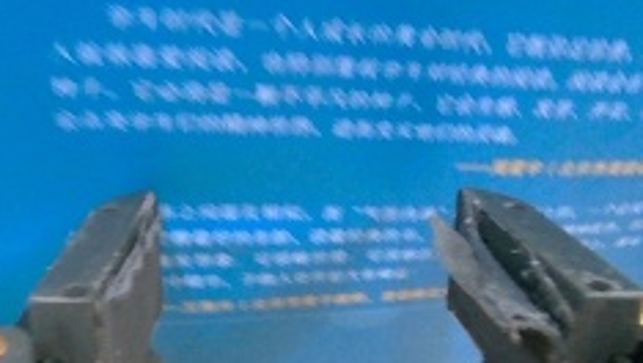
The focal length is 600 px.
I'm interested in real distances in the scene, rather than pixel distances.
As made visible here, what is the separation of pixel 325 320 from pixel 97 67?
83mm

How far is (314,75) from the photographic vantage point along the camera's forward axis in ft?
0.34

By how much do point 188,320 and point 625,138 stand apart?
4.03 inches

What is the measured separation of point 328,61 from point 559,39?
4.3 centimetres

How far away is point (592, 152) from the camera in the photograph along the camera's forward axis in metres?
0.13

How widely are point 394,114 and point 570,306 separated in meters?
0.05

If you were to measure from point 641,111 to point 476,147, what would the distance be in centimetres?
3.6

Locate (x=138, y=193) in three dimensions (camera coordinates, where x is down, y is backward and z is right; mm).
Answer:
(2, -98, -31)

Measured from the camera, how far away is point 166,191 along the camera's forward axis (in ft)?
0.34

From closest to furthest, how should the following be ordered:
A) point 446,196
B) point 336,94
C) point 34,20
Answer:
1. point 34,20
2. point 336,94
3. point 446,196

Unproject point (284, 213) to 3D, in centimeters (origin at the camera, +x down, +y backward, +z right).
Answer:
(0.6, -12.1, -0.8)

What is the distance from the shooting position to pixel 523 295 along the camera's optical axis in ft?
0.27

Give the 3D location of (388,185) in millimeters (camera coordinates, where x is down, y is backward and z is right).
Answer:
(1, -124, 13)

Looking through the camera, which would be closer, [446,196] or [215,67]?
[215,67]

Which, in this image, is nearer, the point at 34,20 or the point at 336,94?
the point at 34,20

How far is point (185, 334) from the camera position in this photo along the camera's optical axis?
0.442ft

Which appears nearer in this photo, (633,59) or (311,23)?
(311,23)

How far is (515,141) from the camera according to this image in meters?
0.13

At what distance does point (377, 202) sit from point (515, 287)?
4.6cm

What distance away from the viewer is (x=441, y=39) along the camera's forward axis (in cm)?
10.6

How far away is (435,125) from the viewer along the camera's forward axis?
0.386 feet

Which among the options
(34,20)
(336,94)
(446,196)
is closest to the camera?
(34,20)

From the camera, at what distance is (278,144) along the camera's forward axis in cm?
11.1
